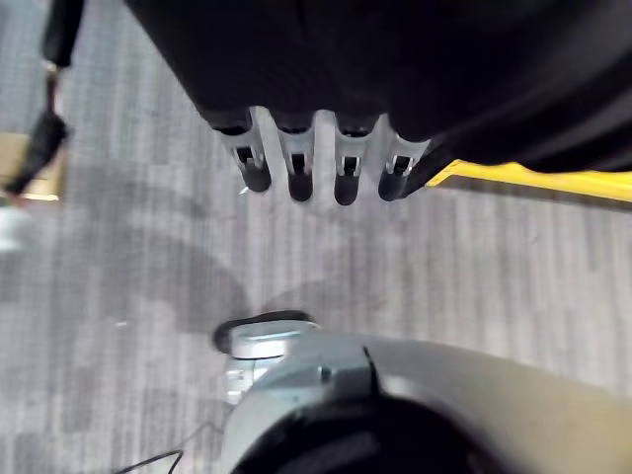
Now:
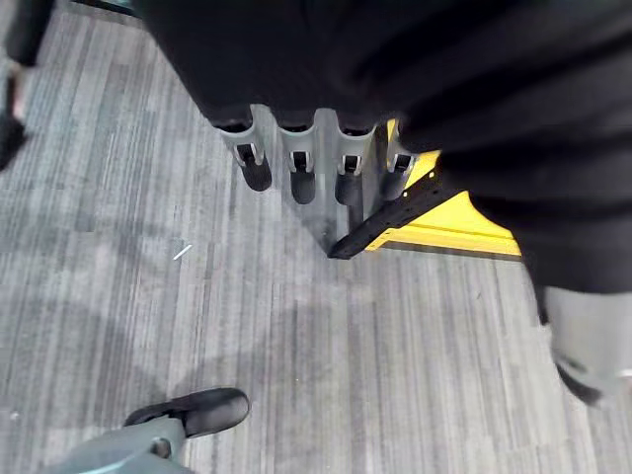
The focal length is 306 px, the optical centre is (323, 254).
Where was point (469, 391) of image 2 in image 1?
[518, 329]
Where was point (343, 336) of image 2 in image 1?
[397, 271]
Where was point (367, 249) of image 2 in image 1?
[428, 184]
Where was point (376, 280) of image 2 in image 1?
[432, 220]
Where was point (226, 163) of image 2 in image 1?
hidden
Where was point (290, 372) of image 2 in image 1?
[349, 301]
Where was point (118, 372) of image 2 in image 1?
[202, 292]
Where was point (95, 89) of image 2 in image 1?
hidden
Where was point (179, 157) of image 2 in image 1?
hidden
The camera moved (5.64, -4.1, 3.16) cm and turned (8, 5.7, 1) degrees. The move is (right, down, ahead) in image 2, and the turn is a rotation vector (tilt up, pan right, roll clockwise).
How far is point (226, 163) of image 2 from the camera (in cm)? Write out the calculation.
Same point in image 1: hidden, so can't triangulate
Estimated depth: about 64.5 cm
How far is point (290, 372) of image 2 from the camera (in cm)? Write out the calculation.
Same point in image 1: (349, 301)
Lens distortion: small
With the camera's turn undone = (349, 301) rotated by (-8, -5.7, -1) degrees = (320, 346)
Disparity in x = 320 - 290 = 30 px
Pixels from centre = 320 - 323 = -3 px
Depth = (focal length * move right - pixels from centre * move ahead) / disparity = (306 * 5.64 - (-3) * 3.16) / 30 = (1725.84 - (-9.48)) / 30 = 1735.32 / 30 = 57.8 cm
